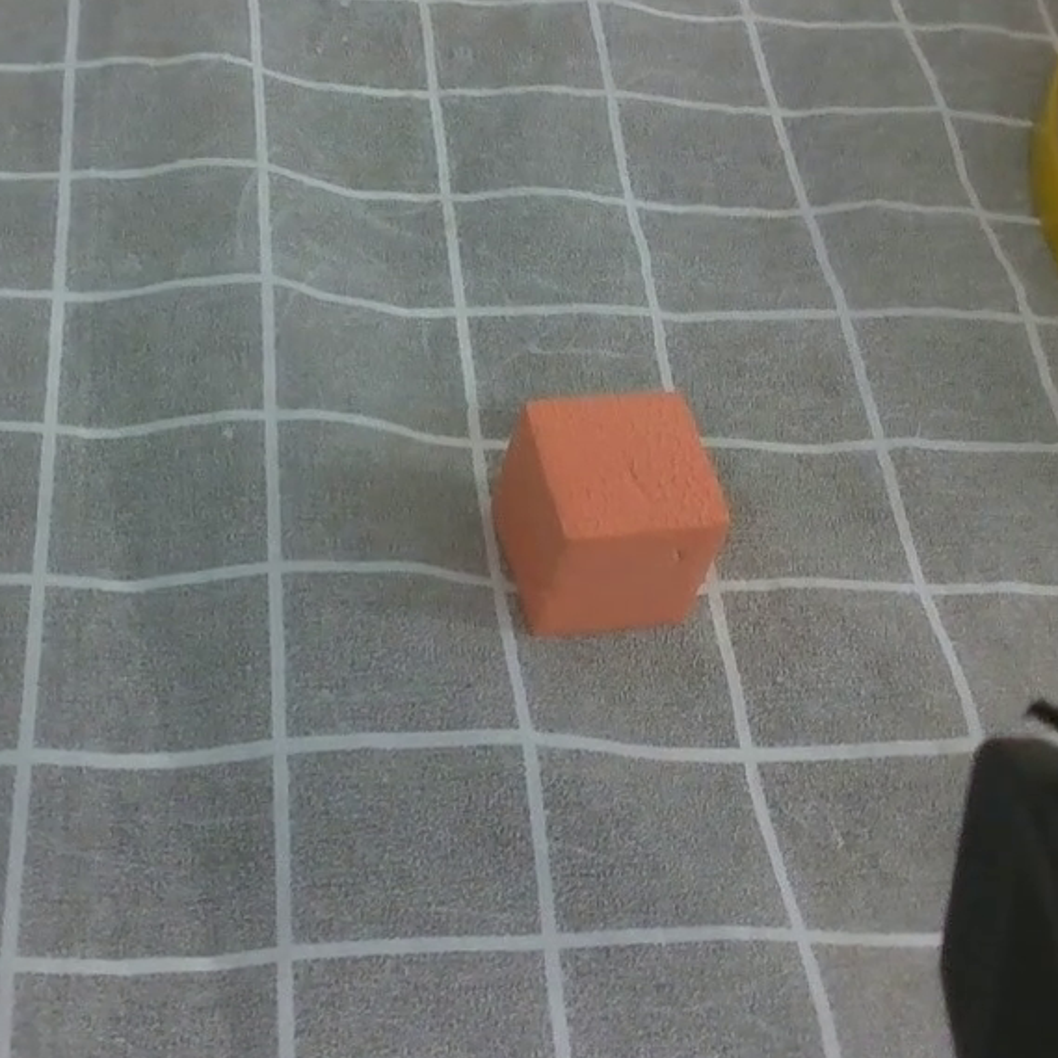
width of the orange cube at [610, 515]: 5 centimeters.
